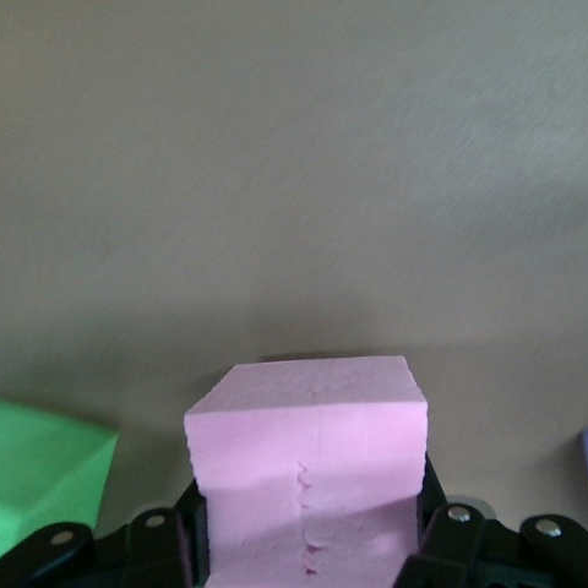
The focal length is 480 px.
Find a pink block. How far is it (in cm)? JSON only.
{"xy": [308, 450], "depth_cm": 12.0}
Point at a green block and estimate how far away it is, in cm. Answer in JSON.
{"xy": [31, 466], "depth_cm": 15.7}
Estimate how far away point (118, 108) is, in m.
0.181
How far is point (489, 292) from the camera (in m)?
0.192
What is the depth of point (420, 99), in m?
0.184
